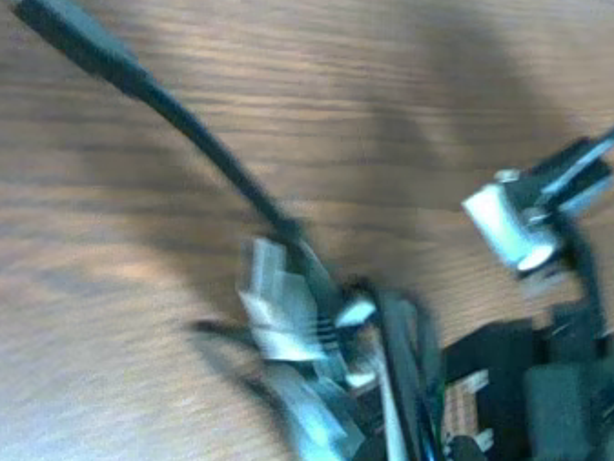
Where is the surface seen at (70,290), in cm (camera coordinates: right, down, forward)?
(-9.5, 2.5, 26.3)

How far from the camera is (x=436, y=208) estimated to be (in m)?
0.358

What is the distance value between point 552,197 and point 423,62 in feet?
0.622

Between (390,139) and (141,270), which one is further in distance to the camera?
(390,139)

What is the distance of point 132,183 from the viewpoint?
0.925ft

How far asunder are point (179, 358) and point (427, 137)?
0.640 ft

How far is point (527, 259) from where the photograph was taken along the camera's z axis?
8.43 inches

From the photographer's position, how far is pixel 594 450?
15.4 cm

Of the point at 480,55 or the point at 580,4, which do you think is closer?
the point at 480,55

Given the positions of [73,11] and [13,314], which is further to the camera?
[73,11]

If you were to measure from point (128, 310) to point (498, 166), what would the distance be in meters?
0.250

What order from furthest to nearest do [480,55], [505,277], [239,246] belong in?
[480,55] → [505,277] → [239,246]

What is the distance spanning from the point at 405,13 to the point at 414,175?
105 millimetres

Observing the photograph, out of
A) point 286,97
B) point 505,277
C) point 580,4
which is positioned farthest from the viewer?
point 580,4

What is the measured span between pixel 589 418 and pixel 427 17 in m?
0.296

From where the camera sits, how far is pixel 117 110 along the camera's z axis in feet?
0.935

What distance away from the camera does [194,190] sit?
0.293 metres

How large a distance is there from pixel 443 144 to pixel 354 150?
68 mm

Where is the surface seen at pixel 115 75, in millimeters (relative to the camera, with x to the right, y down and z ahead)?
(-82, -68, 286)

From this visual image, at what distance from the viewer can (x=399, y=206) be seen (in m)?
0.346

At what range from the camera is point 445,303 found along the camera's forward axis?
34.9 cm

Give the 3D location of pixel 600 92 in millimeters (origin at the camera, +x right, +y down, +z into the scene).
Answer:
(241, -116, 460)

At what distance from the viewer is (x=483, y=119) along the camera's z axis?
0.391m
